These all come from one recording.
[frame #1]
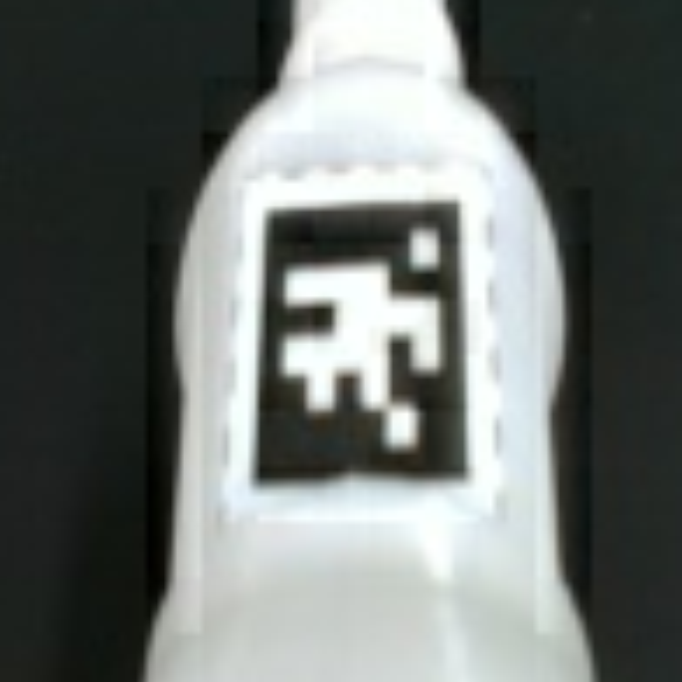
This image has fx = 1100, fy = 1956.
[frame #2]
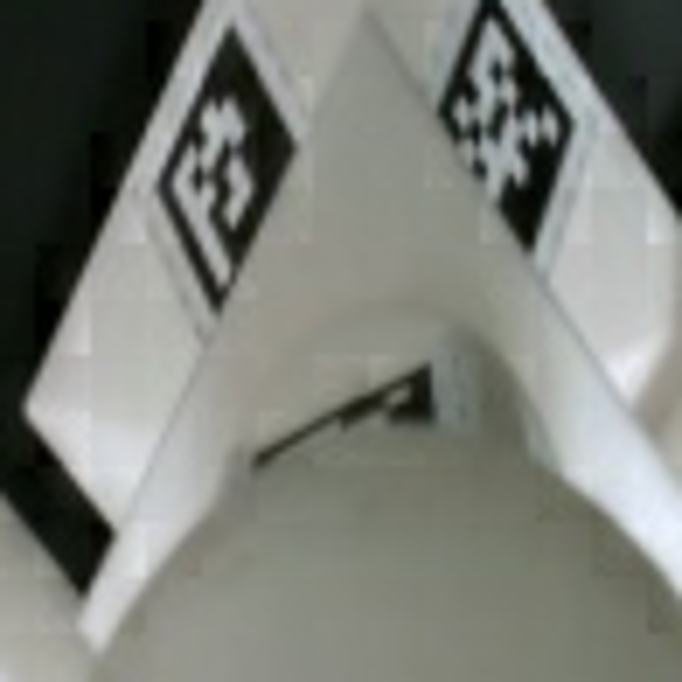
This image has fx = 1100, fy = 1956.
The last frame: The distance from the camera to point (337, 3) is 0.169 metres.
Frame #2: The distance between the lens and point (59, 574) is 0.196 metres.
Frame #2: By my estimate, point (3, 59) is 0.187 metres from the camera.
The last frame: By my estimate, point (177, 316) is 0.178 metres from the camera.
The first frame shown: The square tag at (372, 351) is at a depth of 0.105 metres.
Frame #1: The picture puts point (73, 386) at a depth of 0.153 metres.
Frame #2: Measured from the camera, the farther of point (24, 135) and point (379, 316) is point (24, 135).
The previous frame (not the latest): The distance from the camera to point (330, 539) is 0.093 metres.
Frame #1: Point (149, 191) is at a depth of 0.163 metres.
